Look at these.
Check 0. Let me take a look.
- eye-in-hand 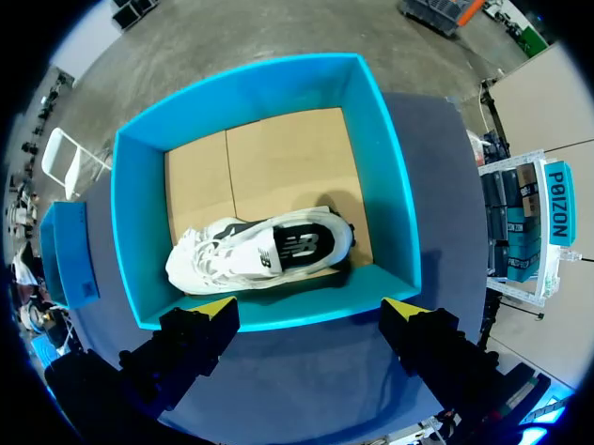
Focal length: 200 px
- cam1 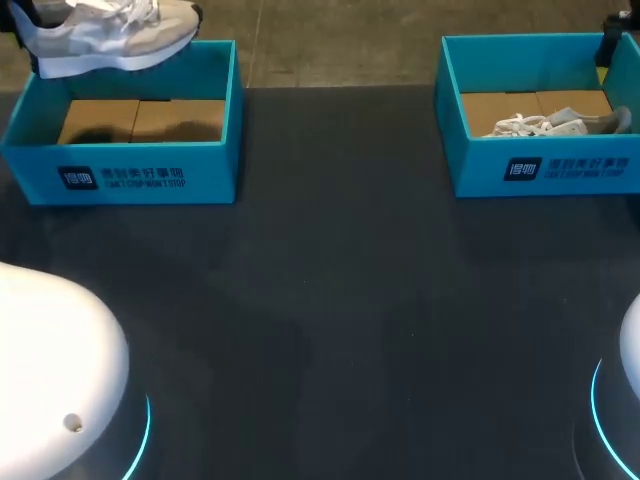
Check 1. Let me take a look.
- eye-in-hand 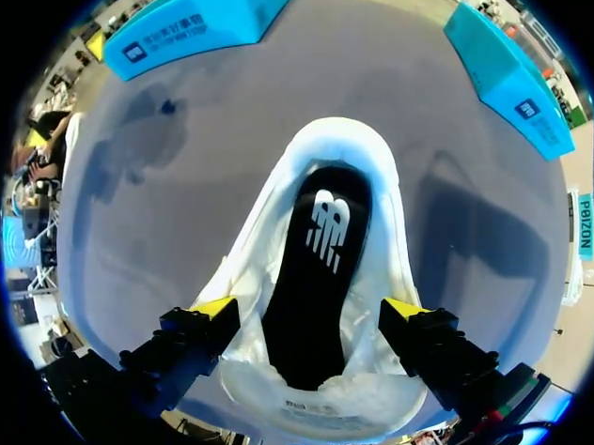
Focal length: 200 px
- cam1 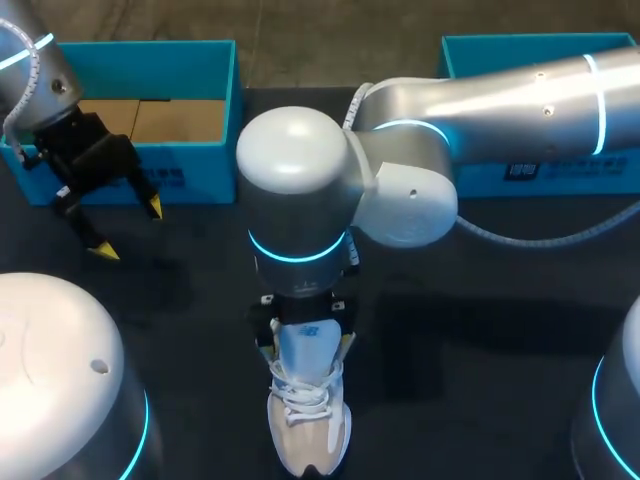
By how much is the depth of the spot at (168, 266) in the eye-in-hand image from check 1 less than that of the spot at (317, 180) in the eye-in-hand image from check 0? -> 119 mm
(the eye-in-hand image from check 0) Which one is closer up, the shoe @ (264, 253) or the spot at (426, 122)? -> the shoe @ (264, 253)
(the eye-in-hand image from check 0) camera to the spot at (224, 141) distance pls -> 319 mm
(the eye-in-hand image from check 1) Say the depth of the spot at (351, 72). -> 203 mm
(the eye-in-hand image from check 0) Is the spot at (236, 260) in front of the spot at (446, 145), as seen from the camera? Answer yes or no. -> yes
